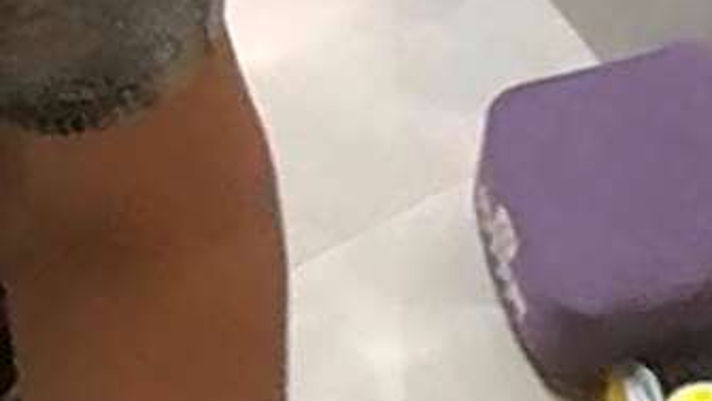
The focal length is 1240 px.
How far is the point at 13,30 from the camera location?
0.262m

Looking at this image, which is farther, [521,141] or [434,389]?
[434,389]

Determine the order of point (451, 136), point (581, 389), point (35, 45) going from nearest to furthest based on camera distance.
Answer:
point (35, 45), point (581, 389), point (451, 136)

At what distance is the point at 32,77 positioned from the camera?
0.273 metres

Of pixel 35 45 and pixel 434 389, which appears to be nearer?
pixel 35 45

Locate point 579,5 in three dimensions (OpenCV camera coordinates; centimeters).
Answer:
(28.5, -25.0, 157.3)

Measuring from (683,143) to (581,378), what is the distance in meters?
0.306

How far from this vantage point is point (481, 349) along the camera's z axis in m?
1.421

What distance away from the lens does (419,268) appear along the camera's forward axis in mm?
1469

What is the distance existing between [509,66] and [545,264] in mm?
420

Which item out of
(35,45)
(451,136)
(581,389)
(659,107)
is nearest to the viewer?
(35,45)

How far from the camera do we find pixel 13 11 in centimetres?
25.9

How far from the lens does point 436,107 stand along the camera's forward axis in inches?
61.27

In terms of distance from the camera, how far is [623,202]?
1212 mm

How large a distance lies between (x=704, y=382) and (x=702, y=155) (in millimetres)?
235

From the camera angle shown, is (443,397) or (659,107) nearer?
(659,107)

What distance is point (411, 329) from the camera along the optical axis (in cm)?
145.6

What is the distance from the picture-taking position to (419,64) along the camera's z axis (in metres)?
1.578

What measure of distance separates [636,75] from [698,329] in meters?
0.283

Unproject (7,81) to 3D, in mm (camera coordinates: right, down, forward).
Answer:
(-78, -27, 277)

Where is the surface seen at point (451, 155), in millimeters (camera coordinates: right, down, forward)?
(118, -55, 1531)

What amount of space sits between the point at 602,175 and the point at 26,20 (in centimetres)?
101.0

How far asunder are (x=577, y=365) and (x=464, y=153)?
31.0cm
